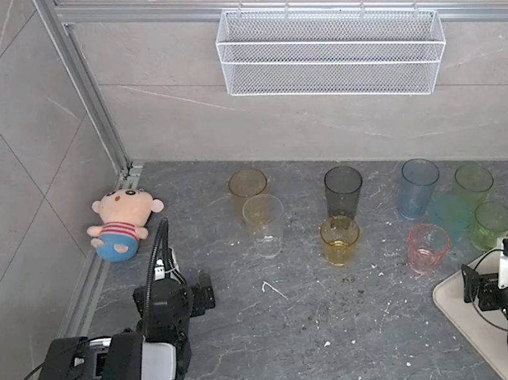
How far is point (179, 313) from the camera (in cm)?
75.9
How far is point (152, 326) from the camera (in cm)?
72.8
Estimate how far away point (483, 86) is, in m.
1.095
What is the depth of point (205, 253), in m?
1.055
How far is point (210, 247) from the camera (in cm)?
106.5
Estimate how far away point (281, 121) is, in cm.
117.2
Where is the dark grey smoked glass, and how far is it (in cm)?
(342, 184), 100.2 cm
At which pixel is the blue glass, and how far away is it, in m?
(419, 176), 1.023 m
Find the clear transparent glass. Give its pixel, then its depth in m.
(262, 212), 1.028 m
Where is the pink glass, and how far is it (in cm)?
(426, 246), 106.1 cm
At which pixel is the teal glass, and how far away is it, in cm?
(452, 211), 104.8 cm
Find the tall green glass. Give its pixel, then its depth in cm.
(476, 185), 100.3 cm
